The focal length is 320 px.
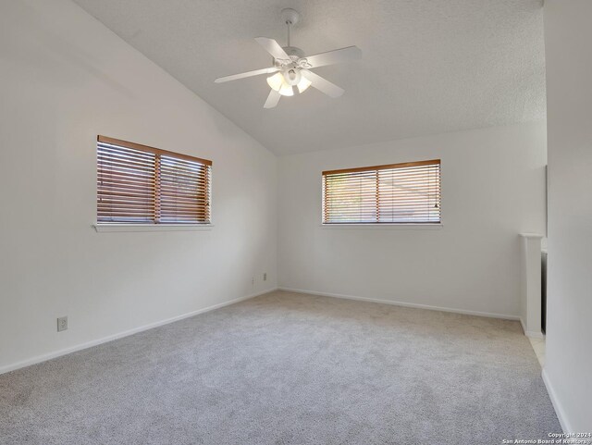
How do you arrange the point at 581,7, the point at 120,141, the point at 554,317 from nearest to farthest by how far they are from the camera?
the point at 581,7, the point at 554,317, the point at 120,141

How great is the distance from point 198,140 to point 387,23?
2515 millimetres

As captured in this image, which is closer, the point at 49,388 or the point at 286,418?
the point at 286,418

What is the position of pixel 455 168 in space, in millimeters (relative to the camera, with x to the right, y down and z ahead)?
(2018, -679, 4016)

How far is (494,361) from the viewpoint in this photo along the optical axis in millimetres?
2578

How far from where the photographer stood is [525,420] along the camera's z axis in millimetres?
1788

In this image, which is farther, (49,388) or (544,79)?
(544,79)

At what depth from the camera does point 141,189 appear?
137 inches

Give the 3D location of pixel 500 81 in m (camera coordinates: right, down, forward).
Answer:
(1.99, -1.37, 3.09)

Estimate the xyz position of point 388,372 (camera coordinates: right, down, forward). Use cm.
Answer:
(69, 113, 239)

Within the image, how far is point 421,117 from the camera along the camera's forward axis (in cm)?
383

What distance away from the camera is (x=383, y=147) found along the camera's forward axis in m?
4.50

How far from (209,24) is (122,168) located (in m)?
1.65

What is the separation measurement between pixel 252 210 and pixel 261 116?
1410 mm

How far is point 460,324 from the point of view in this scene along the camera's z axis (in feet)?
11.6

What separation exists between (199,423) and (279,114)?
3.54 meters

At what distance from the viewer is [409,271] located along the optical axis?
14.1ft

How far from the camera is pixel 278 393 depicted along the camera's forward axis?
2.09 meters

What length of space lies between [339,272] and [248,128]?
2.54m

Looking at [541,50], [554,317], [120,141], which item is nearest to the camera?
[554,317]

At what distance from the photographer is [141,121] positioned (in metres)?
3.39

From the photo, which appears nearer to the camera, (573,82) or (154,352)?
(573,82)

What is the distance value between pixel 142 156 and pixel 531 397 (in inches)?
155
